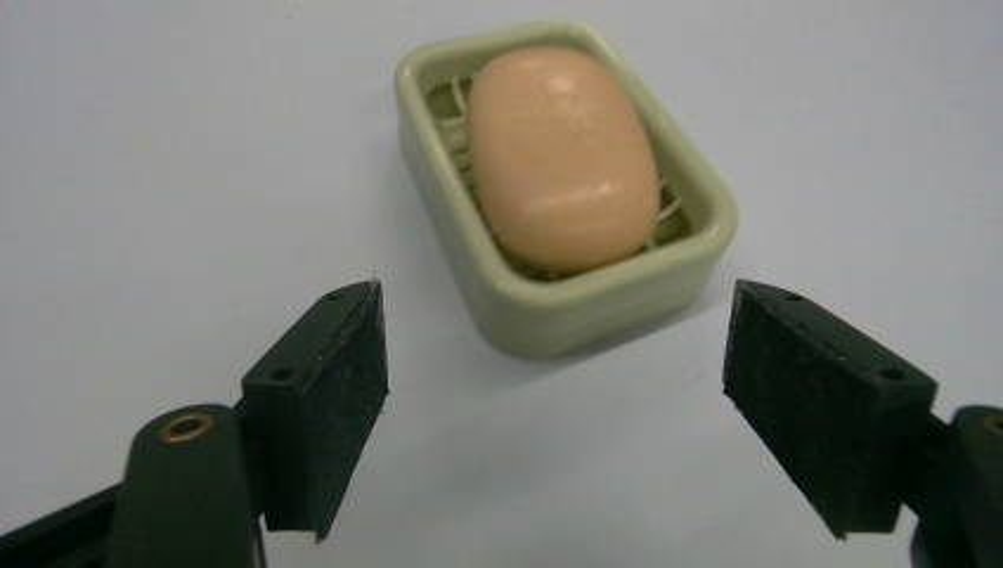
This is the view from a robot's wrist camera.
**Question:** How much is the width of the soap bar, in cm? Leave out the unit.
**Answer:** 5.4

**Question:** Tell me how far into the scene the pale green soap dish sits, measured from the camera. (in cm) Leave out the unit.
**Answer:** 14.2

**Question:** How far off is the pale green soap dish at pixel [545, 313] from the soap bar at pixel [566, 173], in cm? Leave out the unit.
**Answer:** 4.1

